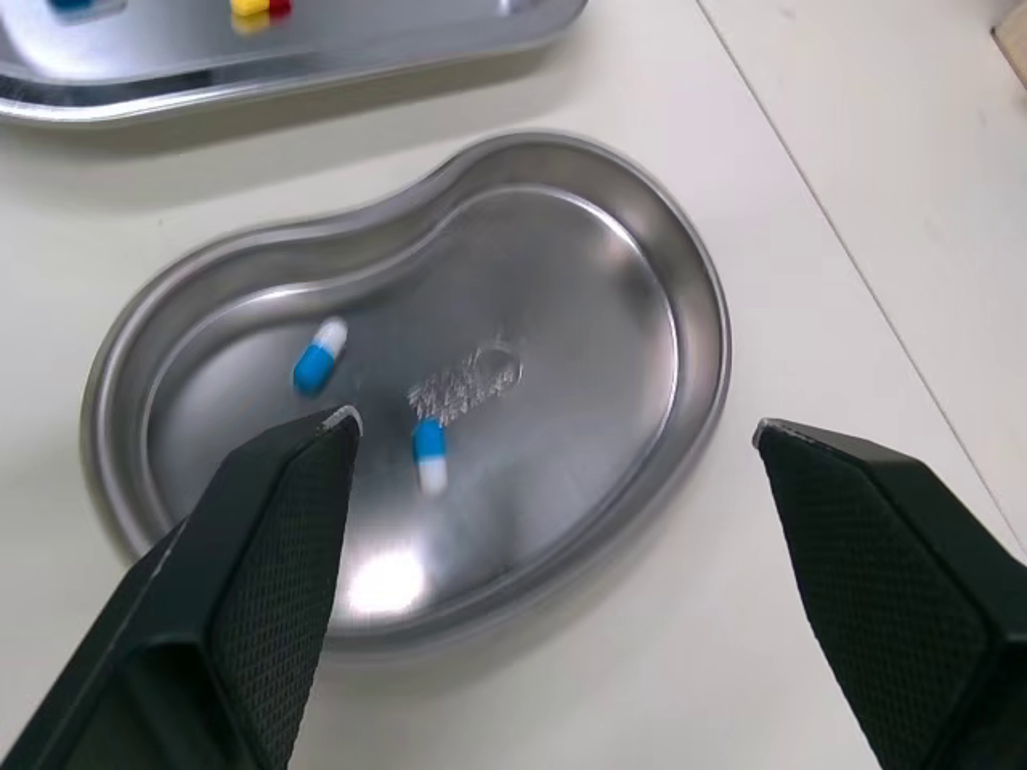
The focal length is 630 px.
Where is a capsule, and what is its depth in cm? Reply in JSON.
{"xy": [315, 368], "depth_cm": 16.6}
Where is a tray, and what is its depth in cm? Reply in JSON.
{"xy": [536, 265], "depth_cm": 19.9}
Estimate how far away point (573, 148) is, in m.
0.19
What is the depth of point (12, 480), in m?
0.14
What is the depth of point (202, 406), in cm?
15.6
